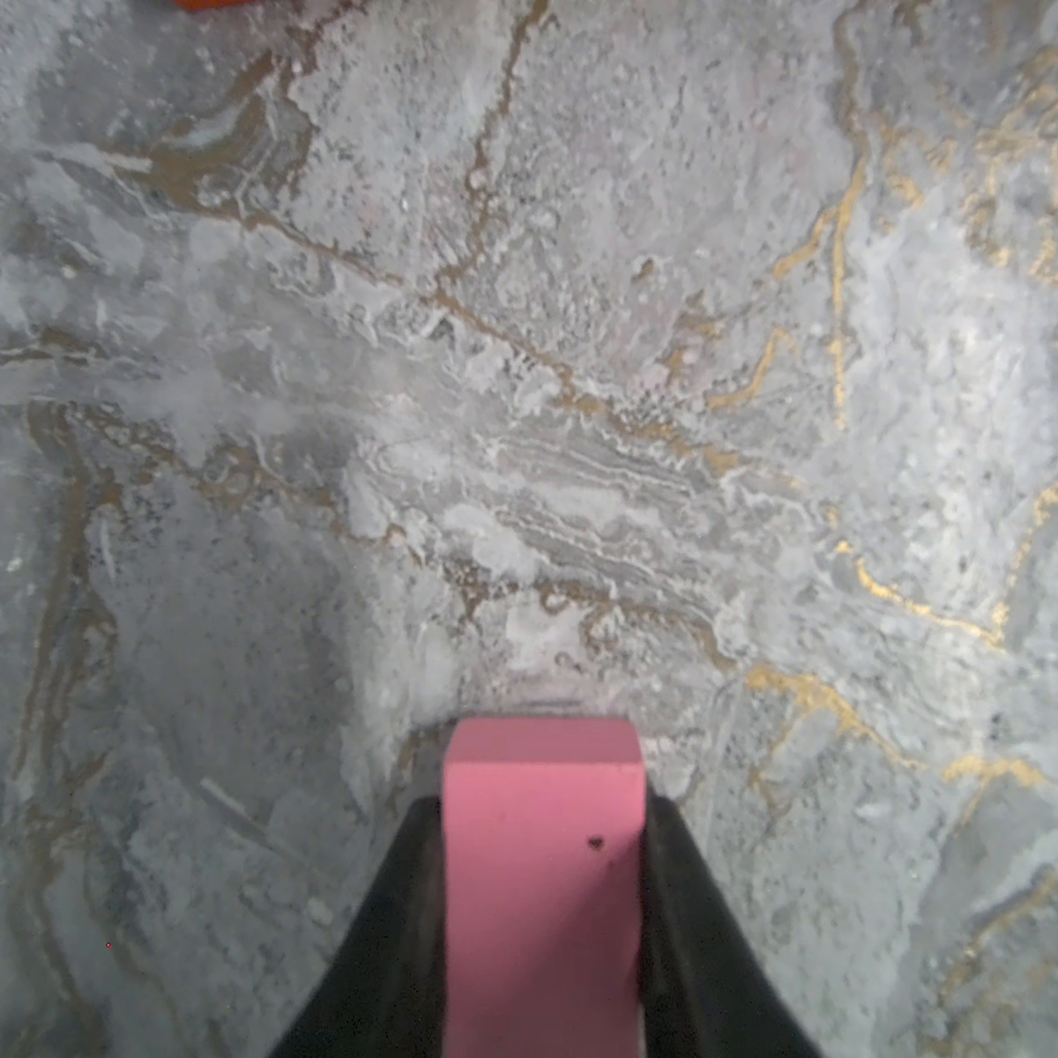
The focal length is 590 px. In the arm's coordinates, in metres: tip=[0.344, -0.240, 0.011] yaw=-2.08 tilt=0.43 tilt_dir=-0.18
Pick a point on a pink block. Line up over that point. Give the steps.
Pink block: pixel (540, 869)
Spot straight below the gripper: (550, 835)
Error right in the image ~ 0.001 m
Error up in the image ~ 0.004 m
Image right, in the arm's axes = (cos(yaw), sin(yaw)) = (cos(-2.08), sin(-2.08)) = (-0.487, -0.873)
Image up, in the arm's axes = (-sin(yaw), cos(yaw)) = (0.873, -0.487)
Move = error right * image right + error up * image up = 0.001 * (-0.487, -0.873) + 0.004 * (0.873, -0.487) = (0.003, -0.003) m
Target = tip + move = (0.344, -0.240) + (0.003, -0.003) = (0.347, -0.243) m
Distance to move = sqrt(0.003**2 + (-0.003)**2) = 0.004 m
Lined up to begin with (within 0.02 m)? 0.004 < 0.02, so yes
